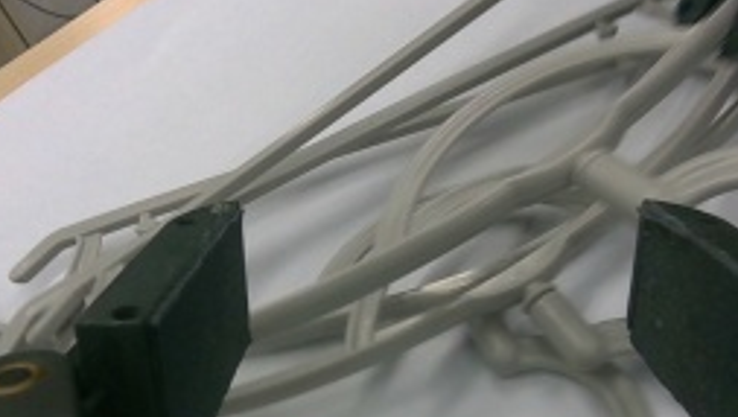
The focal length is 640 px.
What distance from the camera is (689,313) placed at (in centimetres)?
8.6

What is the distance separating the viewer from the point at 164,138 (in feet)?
1.158

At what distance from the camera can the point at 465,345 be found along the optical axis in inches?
8.74

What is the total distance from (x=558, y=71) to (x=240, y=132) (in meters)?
0.167

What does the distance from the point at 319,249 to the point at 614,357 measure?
0.408ft

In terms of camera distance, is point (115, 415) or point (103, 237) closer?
point (115, 415)

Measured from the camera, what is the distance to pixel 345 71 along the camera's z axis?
0.363 m

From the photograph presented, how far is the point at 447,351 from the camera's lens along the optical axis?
0.222m

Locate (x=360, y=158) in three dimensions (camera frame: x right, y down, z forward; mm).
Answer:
(-4, -24, 305)

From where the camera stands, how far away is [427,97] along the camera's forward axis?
0.953 ft

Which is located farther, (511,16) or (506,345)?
(511,16)

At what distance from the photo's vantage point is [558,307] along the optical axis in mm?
206

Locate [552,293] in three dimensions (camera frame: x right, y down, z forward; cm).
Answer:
(6.1, 2.8, 20.9)

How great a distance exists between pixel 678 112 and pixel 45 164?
0.332 meters

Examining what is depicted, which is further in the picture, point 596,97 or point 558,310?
point 596,97

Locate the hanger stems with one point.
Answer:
[474, 228]

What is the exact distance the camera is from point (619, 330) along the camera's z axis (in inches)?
8.12
